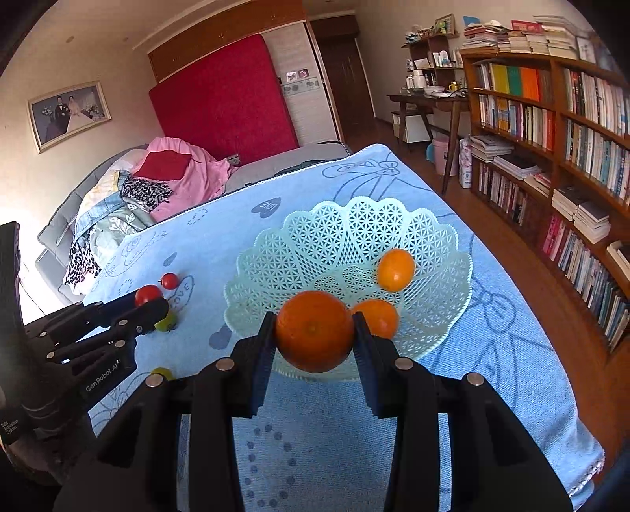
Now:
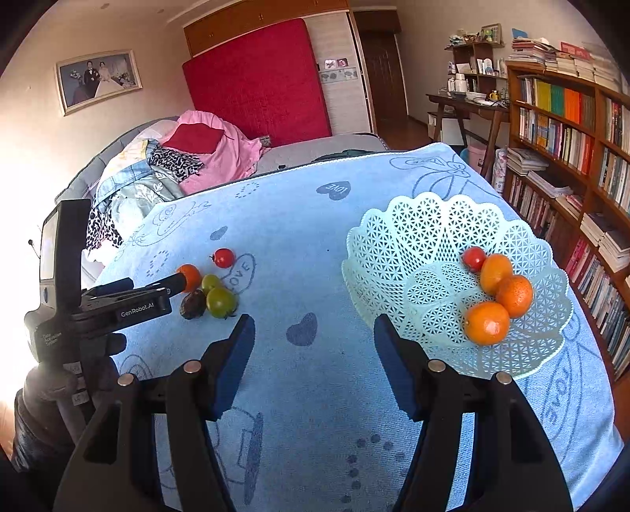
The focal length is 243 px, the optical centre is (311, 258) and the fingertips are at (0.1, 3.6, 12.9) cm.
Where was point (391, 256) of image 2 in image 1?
[289, 267]
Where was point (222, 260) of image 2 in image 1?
[167, 283]
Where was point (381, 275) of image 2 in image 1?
[277, 286]
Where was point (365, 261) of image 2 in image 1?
[259, 276]
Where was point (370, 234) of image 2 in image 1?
[265, 251]
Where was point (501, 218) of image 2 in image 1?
[403, 210]
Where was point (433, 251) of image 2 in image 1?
[336, 257]
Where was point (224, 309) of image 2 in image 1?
[166, 324]
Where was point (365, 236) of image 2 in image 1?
[258, 255]
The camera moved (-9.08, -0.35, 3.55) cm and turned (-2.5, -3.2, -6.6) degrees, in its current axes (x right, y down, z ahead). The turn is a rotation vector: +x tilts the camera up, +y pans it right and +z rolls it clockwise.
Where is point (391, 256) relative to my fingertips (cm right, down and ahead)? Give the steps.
Match in image 1: (289, 267)
Lens distortion: small
With the camera's turn undone = (289, 267) rotated by (2.5, 3.2, 6.6) degrees = (302, 255)
Shift in x = 302 − 391 = -89 px
Pixels from centre = 302 − 311 = -9 px
Depth = (focal length × move right − pixels from centre × move ahead) ÷ shift = (243 × (-9.08) − (-9) × 3.55) ÷ (-89) = (-2206.44 − (-31.95)) ÷ (-89) = -2174.49 ÷ (-89) = 24.4 cm
Right of the camera ≈ 8.3 cm
Down from the camera ≈ -0.2 cm
Offset = (right, down, depth) − fingertips = (8.3, -0.2, 24.4) − (0.1, 3.6, 12.9) = (8.2, -3.8, 11.5) cm
Between the fingers? no
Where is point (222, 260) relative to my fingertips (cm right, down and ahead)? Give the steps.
Match in image 1: (167, 283)
Lens distortion: too large to triangulate
Depth ≈ 31.7 cm
Right of the camera ≈ -12.2 cm
Down from the camera ≈ 0.2 cm
Offset = (right, down, depth) − fingertips = (-12.2, 0.2, 31.7) − (0.1, 3.6, 12.9) = (-12.3, -3.4, 18.8) cm
Between the fingers? no
